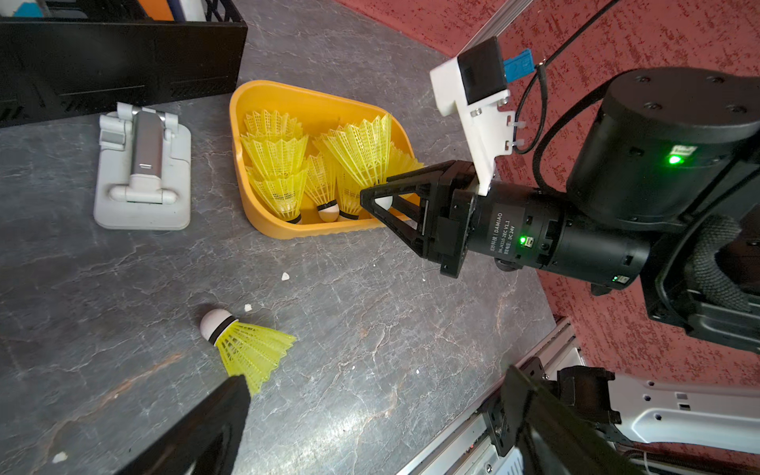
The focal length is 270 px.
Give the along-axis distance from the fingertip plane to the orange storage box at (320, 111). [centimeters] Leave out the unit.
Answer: 31.8
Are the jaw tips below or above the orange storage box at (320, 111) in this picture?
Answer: Below.
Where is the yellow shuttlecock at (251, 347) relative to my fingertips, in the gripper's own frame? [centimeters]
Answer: left: 10.6 / down: 9.5 / forward: 10.1
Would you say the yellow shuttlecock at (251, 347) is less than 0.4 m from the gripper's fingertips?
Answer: Yes.
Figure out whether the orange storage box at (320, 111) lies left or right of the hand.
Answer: left
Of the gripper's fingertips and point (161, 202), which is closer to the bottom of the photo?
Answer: The gripper's fingertips.
